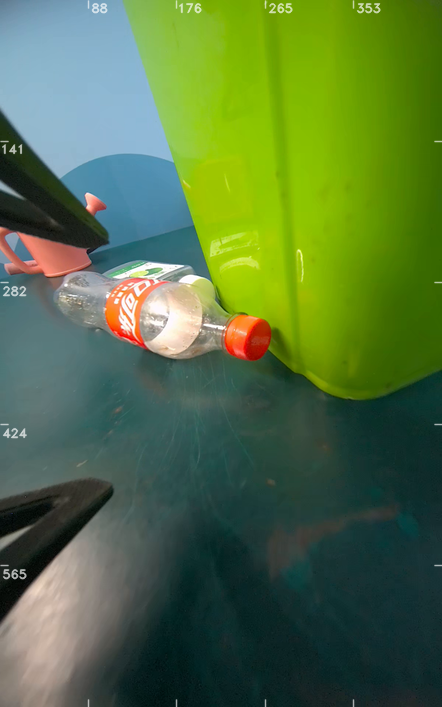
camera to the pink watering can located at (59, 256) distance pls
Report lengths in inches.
20.3 in

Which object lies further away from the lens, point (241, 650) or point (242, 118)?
point (242, 118)

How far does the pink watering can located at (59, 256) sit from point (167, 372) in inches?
18.9 in

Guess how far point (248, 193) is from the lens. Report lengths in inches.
5.1 in

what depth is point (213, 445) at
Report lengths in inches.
5.7 in

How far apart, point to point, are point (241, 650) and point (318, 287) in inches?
5.6 in

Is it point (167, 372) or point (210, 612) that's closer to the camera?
point (210, 612)

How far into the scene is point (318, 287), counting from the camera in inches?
4.8 in

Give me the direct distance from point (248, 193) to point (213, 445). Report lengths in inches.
5.5 in

